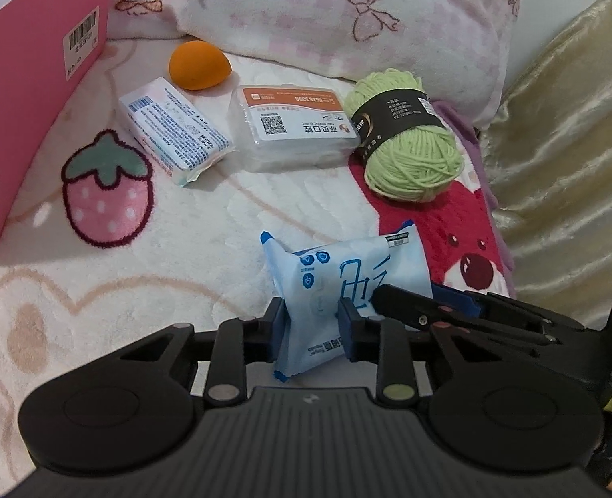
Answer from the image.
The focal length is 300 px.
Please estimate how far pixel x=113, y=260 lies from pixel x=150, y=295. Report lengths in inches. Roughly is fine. 1 in
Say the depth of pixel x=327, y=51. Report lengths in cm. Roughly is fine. 24 cm
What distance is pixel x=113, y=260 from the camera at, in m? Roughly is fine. 0.14 m
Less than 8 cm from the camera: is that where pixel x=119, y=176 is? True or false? False
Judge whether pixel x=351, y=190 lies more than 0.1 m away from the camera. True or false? True
